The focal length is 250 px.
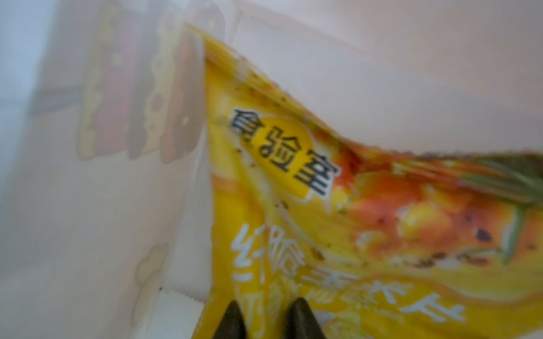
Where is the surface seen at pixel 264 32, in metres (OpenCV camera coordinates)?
(-0.003, -0.048, 0.092)

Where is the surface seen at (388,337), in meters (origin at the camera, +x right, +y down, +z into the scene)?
(0.050, 0.067, 0.107)

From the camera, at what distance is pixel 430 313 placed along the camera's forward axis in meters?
0.104

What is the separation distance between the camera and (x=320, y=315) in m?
0.102

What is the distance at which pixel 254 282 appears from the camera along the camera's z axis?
7.9cm

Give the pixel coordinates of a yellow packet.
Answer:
(364, 236)

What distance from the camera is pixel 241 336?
0.075 meters

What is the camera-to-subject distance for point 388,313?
10.7cm

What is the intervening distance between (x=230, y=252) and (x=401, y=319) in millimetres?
81

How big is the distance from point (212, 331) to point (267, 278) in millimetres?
29

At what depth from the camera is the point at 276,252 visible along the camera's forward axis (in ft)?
0.296

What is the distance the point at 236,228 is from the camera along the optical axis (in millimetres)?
82

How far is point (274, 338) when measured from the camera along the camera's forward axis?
0.079m
